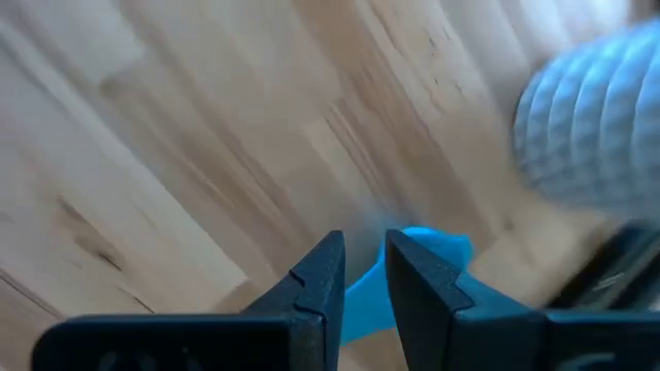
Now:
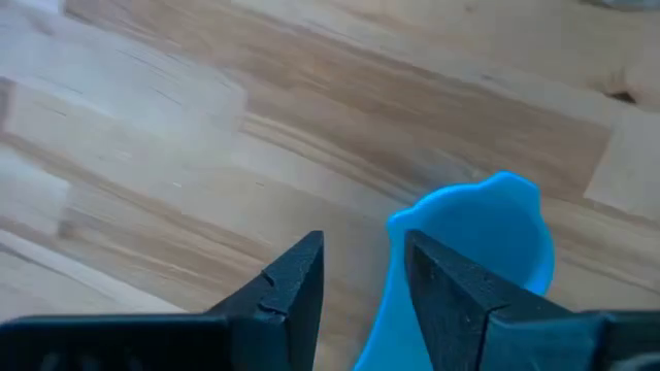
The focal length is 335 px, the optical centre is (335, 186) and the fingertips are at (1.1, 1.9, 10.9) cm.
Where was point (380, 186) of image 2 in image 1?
[382, 201]
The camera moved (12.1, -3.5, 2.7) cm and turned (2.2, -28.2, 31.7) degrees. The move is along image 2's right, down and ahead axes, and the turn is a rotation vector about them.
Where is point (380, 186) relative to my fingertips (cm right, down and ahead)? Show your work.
In image 1: (382, 201)
Lens distortion: small
Without the rotation = (382, 201) rotated by (-2.2, 28.2, -31.7) degrees = (575, 133)
Shift in x = 575 − 380 = 195 px
Pixels from centre = 575 − 335 = 240 px
Depth = (focal length × move right − pixels from centre × move ahead) ÷ shift = (335 × 12.1 − 240 × 2.7) ÷ 195 = (4053.5 − 648) ÷ 195 = 3405.5 ÷ 195 = 17.5 cm
Right of the camera = (x − centre x) × depth ÷ focal length = (380 − 335) × 17.5 ÷ 335 = 2.4 cm
Down from the camera = (y − centre y) × depth ÷ focal length = (186 − 186) × 17.5 ÷ 335 = 0.0 cm
Offset = (right, down, depth) − fingertips = (2.4, 0.0, 17.5) − (1.1, 1.9, 10.9) = (1.3, -1.9, 6.6) cm
If I closed now, would that point be between the fingertips? no
